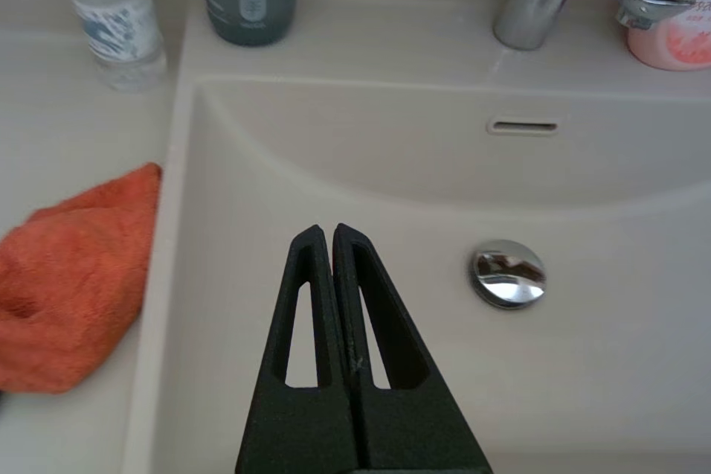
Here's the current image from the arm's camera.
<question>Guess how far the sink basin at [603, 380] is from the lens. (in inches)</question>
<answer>15 inches</answer>
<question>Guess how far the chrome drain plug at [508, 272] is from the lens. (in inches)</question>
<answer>17 inches</answer>
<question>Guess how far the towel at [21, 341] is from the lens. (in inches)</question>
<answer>11 inches</answer>
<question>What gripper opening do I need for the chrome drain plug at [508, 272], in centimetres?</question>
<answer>7 centimetres</answer>
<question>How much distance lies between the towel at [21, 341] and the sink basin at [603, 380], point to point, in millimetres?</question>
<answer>435 millimetres</answer>
